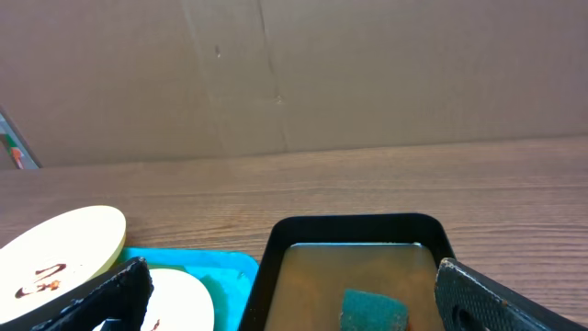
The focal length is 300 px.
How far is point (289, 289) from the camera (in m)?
0.315
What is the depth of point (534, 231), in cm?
33.9
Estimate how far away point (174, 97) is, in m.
0.649
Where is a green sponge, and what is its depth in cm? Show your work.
Pixel: (374, 313)
Endpoints: (342, 310), (407, 310)
Apparent size = 407 - 342 = 65 px
True size ≈ 5.3 cm
Distance from the camera = focal length × true size / apparent size = 300 × 5.3 / 65 = 24.5 cm
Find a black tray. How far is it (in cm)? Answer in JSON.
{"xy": [392, 228], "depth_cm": 34.5}
